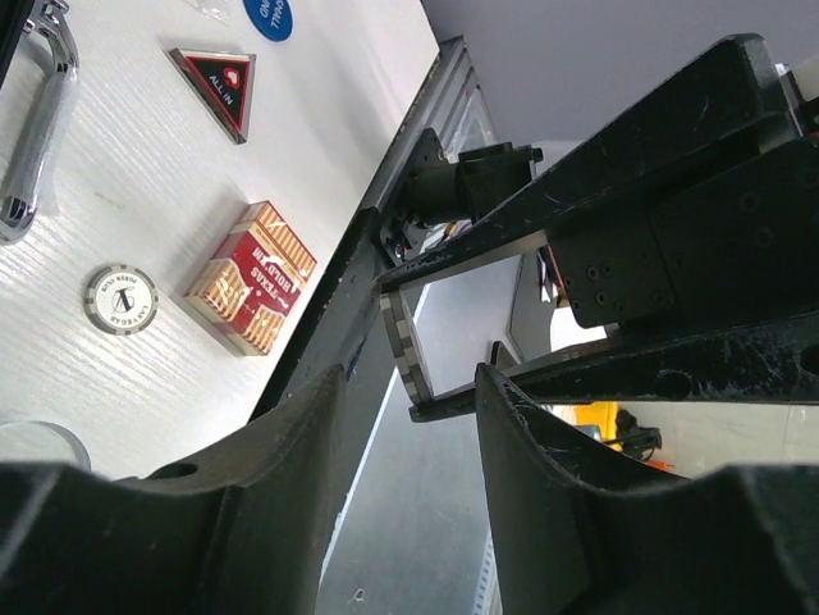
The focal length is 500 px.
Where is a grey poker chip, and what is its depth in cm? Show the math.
Location: (120, 294)
Edges: (85, 300), (158, 300)
Size in the image = 158 − 85 = 73 px
True size ≈ 3.9 cm
Depth = focal length × true size / size in the image = 500 × 3.9 / 73 = 26.7 cm
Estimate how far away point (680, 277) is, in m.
0.152
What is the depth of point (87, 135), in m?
0.270
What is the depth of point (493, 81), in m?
0.758
